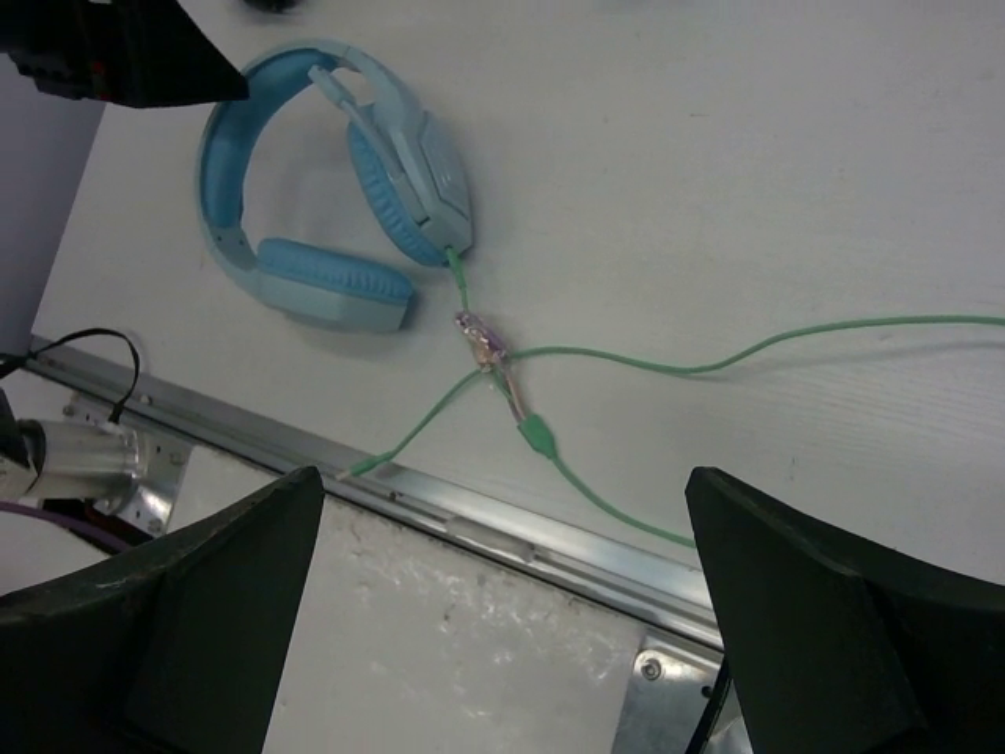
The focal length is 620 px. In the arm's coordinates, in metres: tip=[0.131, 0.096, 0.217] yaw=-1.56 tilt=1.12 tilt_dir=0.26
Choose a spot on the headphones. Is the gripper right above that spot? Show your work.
Headphones: pixel (405, 161)
Where the gripper would land: (686, 499)
Gap right in the picture ≈ -0.145 m
Gap up in the picture ≈ 0.211 m
Picture right, in the arm's axes = (cos(yaw), sin(yaw)) = (cos(-1.56), sin(-1.56)) = (0.011, -1.000)
Picture up, in the arm's axes = (-sin(yaw), cos(yaw)) = (1.000, 0.011)
Move = gap right × picture right + gap up × picture up = -0.145 × (0.011, -1.000) + 0.211 × (1.000, 0.011) = (0.209, 0.147) m
Target = tip + move = (0.131, 0.096) + (0.209, 0.147) = (0.340, 0.243) m
Distance to move = √(0.209² + 0.147²) = 0.256 m
Lined up (within 0.02 m)? 0.256 ≥ 0.02, so no
